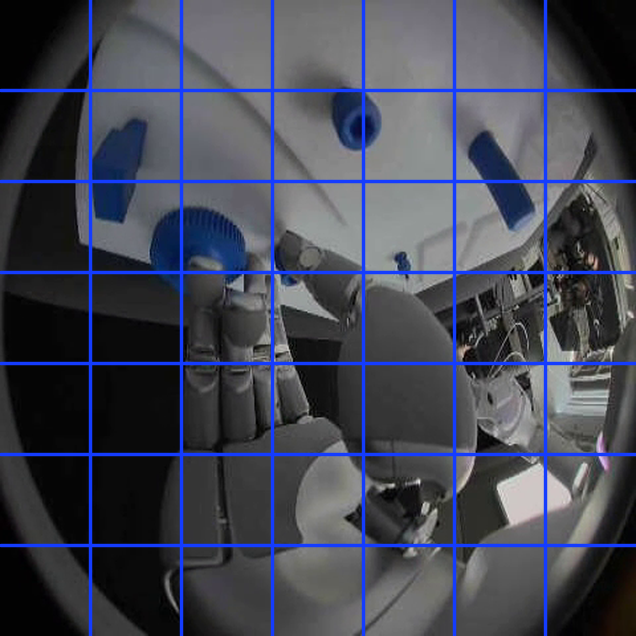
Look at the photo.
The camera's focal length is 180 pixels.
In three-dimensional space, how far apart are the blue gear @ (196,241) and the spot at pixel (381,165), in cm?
~9.9 centimetres
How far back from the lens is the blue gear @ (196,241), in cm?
~7.7 centimetres
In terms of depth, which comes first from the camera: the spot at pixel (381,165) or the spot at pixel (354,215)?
The spot at pixel (381,165)
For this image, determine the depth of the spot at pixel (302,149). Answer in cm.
~6.4 centimetres
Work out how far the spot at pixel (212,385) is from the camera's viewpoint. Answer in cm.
~6.9 centimetres
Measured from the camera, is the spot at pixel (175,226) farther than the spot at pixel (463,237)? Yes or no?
No
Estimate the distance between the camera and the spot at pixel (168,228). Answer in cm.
~7.1 centimetres
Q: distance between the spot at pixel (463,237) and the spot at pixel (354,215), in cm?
~13.1 centimetres
